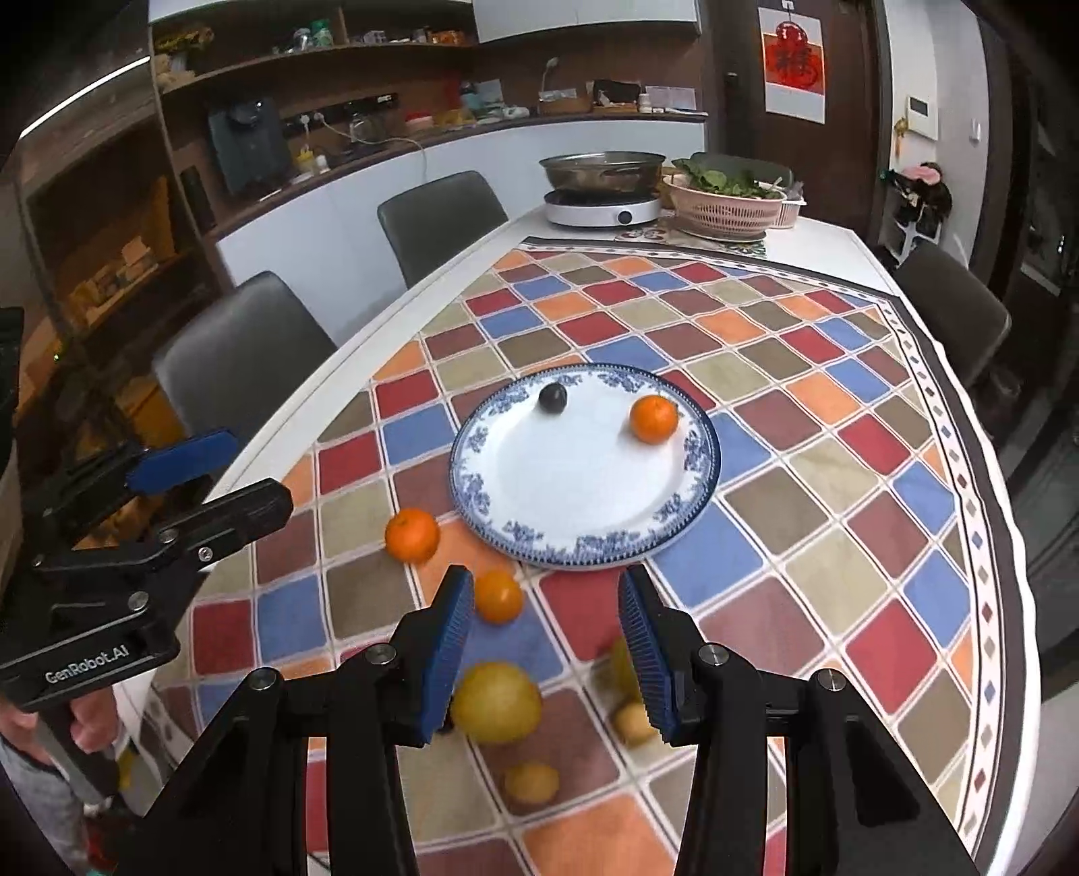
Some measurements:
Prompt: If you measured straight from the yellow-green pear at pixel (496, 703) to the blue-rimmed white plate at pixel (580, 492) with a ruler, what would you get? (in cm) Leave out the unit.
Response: 17.0

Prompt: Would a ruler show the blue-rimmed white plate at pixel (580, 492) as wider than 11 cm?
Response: Yep.

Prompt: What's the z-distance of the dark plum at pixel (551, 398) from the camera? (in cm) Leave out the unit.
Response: 36.4

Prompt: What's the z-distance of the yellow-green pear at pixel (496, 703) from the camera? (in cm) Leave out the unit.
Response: 18.1

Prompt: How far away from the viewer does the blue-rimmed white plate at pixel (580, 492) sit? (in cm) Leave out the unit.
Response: 31.1

